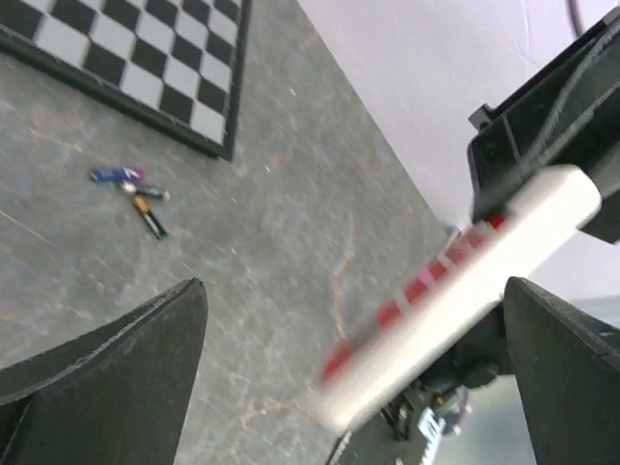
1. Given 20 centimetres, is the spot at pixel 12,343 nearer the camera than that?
No.
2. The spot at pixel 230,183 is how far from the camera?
About 55.4 centimetres.
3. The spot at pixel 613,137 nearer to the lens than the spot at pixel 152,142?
Yes.
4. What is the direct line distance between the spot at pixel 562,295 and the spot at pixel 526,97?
About 70.4 centimetres.
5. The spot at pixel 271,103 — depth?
About 64.6 centimetres.
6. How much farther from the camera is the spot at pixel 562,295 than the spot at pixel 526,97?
About 60.0 centimetres.
